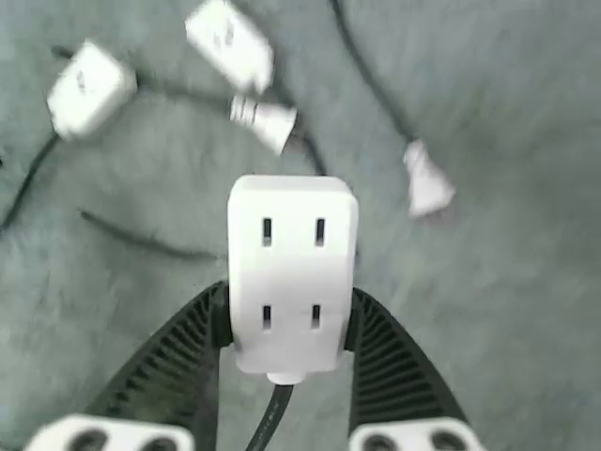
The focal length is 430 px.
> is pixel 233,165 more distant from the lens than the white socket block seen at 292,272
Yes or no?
Yes.
